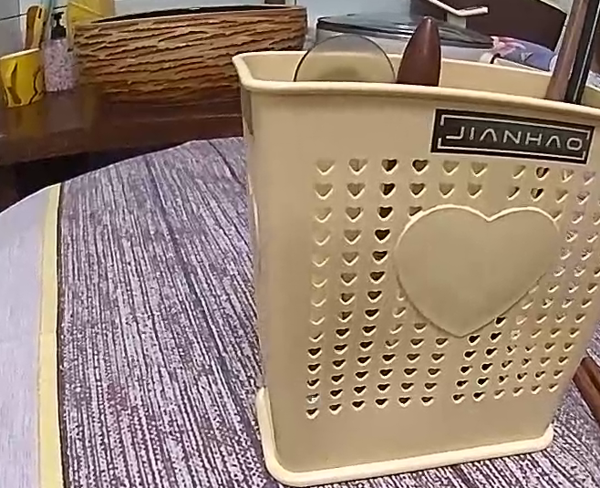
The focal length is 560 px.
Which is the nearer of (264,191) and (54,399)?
(264,191)

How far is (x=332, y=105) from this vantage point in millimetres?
142

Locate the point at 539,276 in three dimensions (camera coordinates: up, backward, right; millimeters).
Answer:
(-8, -178, 81)

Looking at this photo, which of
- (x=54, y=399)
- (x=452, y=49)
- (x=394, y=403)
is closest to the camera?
(x=394, y=403)

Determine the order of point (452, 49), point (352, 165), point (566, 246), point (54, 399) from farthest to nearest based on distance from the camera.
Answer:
point (452, 49)
point (54, 399)
point (566, 246)
point (352, 165)

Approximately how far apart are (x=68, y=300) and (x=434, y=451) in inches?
9.41

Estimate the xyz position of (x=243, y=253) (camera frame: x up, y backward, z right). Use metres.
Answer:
(-0.006, -0.385, -0.038)

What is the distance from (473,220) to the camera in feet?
0.534

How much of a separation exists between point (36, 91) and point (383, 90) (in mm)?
1042

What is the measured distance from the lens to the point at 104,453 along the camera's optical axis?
0.221m

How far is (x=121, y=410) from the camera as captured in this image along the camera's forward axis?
9.65 inches

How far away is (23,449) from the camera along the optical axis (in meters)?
0.222

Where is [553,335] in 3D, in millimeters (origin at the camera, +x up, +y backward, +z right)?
(-31, -197, 97)

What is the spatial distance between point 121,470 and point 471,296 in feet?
0.516

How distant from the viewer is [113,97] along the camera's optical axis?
832 mm

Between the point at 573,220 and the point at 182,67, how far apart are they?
700mm

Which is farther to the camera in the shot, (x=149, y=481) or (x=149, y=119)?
(x=149, y=119)

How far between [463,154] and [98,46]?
76.3 cm

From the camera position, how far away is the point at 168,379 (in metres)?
0.266

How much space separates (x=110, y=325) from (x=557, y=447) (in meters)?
0.248

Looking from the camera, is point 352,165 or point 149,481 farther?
point 149,481

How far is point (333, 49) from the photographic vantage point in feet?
0.657

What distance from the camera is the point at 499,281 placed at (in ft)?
0.577
